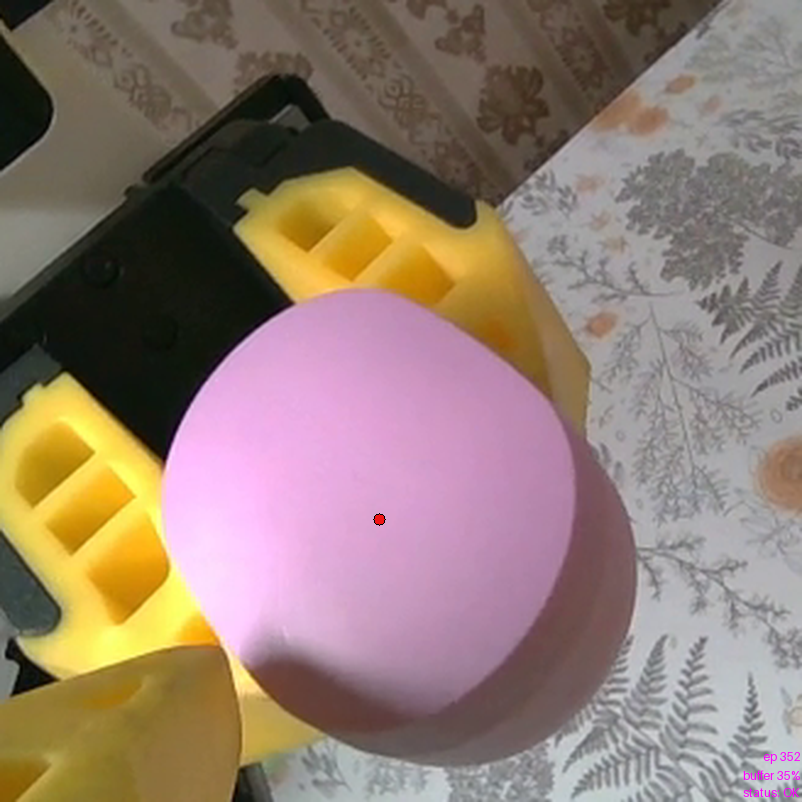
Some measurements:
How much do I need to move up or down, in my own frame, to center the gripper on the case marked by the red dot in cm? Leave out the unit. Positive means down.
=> -1.6
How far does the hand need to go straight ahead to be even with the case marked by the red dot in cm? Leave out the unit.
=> 0.6
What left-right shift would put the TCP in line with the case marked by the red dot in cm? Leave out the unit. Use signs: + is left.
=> +1.5
